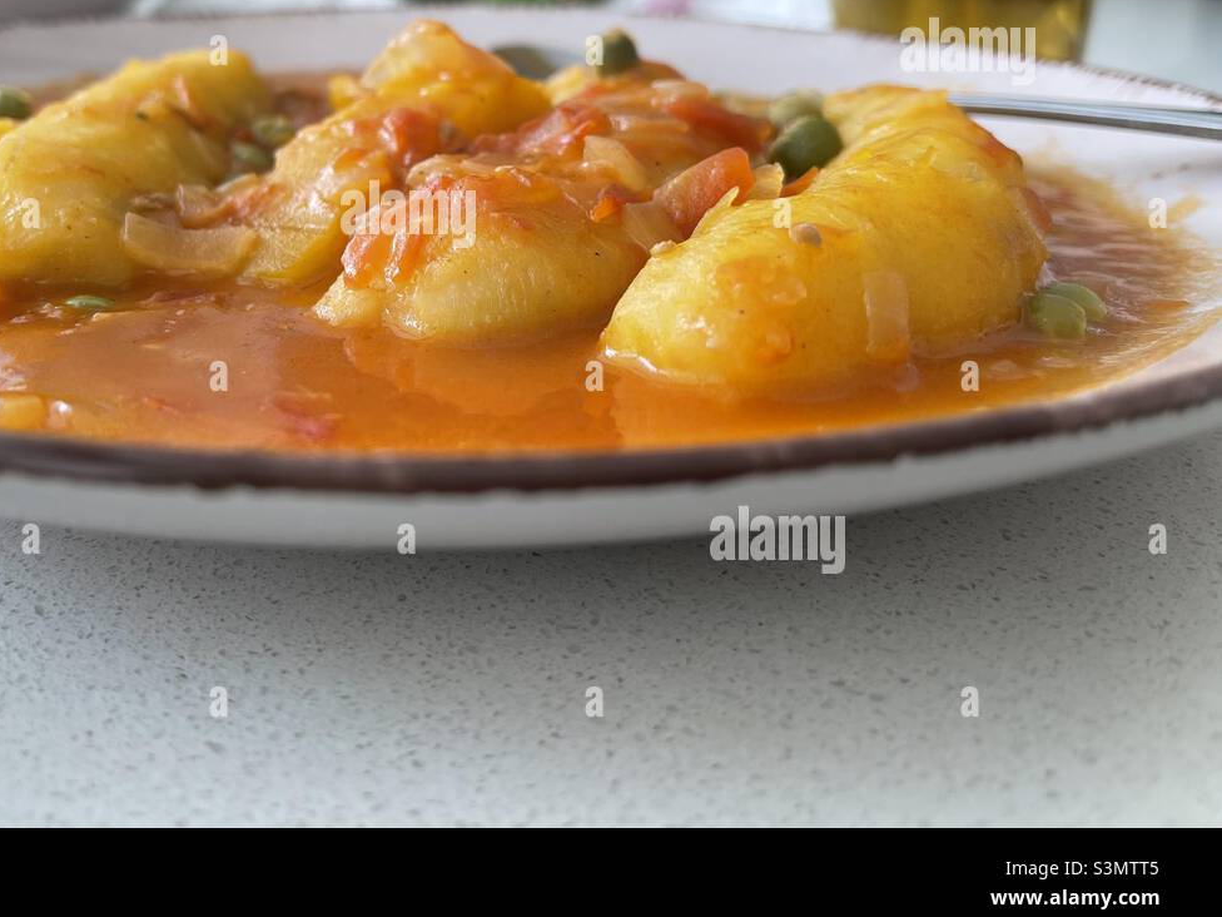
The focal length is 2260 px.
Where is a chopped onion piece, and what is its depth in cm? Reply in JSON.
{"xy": [185, 247], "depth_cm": 42.3}
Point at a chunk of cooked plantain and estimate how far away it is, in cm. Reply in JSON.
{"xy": [845, 261], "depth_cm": 38.5}
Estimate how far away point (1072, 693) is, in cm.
35.6
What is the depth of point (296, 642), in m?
0.364
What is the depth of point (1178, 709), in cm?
35.4
